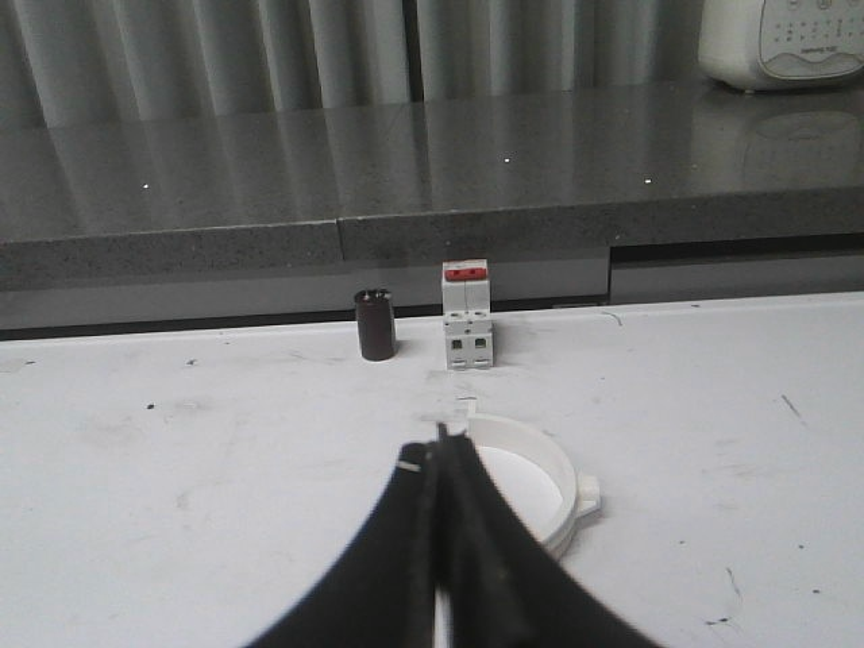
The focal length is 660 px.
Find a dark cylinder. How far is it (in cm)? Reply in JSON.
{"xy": [373, 304], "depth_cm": 50.6}
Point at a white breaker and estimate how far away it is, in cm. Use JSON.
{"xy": [463, 277], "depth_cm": 48.9}
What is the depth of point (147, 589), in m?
0.339
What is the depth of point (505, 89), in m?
1.119
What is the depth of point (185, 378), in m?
0.529
